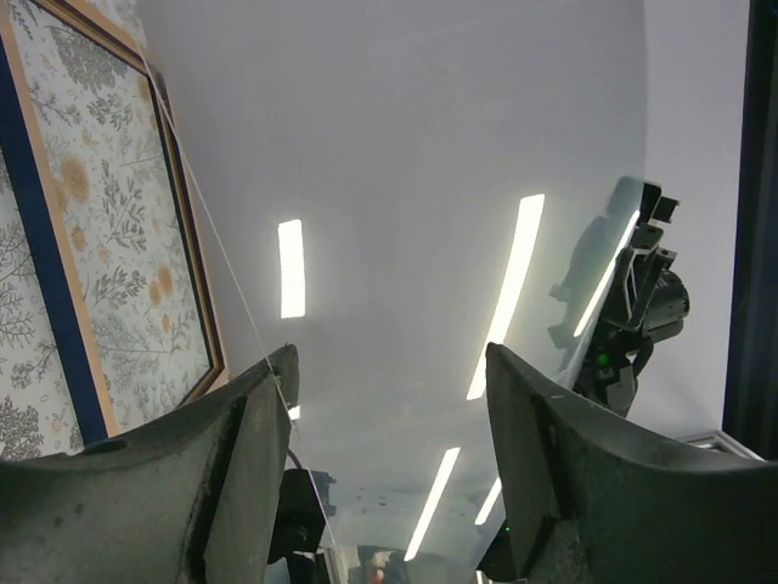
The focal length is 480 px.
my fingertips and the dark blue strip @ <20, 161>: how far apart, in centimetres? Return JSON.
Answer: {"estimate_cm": 33.4}
